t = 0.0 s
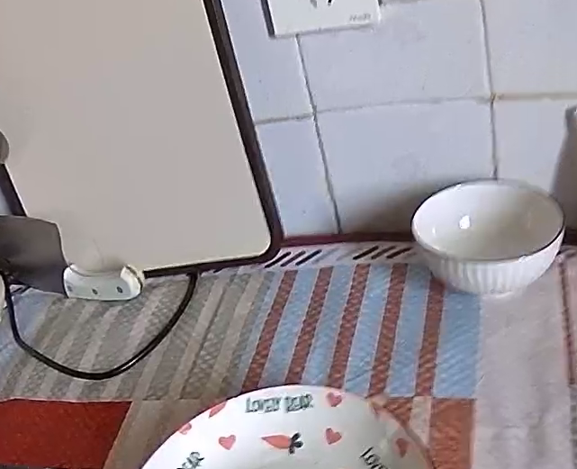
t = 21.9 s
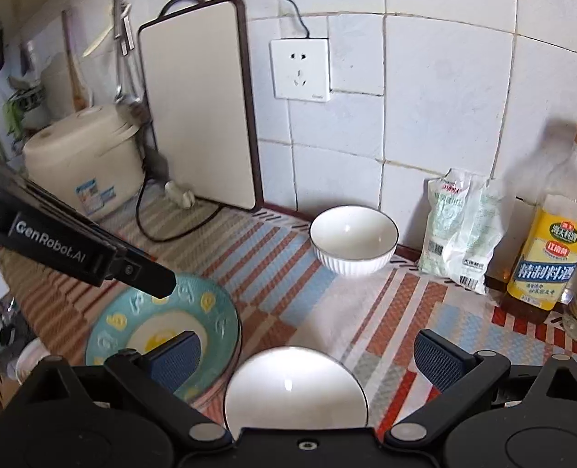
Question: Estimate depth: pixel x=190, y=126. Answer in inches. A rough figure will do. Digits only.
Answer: 23

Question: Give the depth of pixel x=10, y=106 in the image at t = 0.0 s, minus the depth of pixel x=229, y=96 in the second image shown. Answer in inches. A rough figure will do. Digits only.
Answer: 5

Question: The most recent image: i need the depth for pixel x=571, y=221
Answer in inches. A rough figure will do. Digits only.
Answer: 11

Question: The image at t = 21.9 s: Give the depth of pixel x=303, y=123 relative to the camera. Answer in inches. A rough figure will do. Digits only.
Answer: 19

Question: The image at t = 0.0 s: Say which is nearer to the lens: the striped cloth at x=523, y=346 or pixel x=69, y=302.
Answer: striped cloth at x=523, y=346

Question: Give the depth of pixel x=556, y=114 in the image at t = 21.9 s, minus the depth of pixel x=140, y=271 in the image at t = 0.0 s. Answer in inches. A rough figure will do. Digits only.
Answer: -14

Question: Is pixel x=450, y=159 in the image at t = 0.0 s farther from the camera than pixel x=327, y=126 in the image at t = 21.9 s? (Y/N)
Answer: Y.

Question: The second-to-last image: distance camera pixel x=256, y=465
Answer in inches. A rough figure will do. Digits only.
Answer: 17

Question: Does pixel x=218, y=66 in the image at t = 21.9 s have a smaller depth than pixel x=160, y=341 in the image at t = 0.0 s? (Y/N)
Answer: Y.

